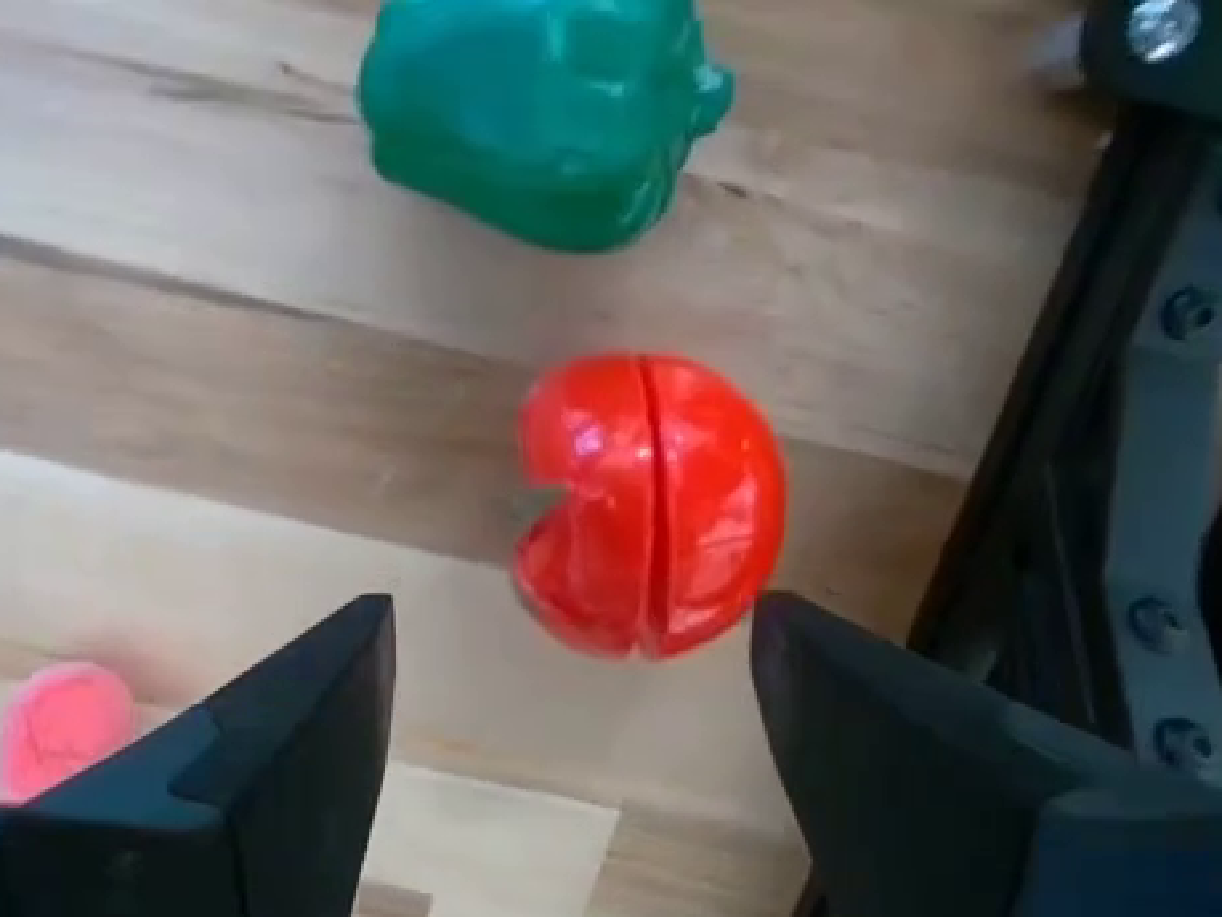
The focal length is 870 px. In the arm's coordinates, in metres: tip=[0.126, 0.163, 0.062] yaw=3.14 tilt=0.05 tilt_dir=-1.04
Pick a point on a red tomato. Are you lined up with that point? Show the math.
Red tomato: at (649, 554)
Spot straight below the gripper: (577, 549)
Gap right in the image ≈ 0.011 m
Gap up in the image ≈ 0.000 m
Image right, in the arm's axes = (cos(yaw), sin(yaw)) = (cos(3.14), sin(3.14)) = (-1.000, 0.002)
Image up, in the arm's axes = (-sin(yaw), cos(yaw)) = (-0.002, -1.000)
Move = gap right · image right + gap up · image up = 0.011 · (-1.000, 0.002) + 0.000 · (-0.002, -1.000) = (-0.011, 0.000) m
Target = tip + move = (0.126, 0.163) + (-0.011, 0.000) = (0.115, 0.163) m
Distance to move = √((-0.011)² + 0.000²) = 0.011 m
Lined up (within 0.02 m)? 0.011 < 0.02, so yes
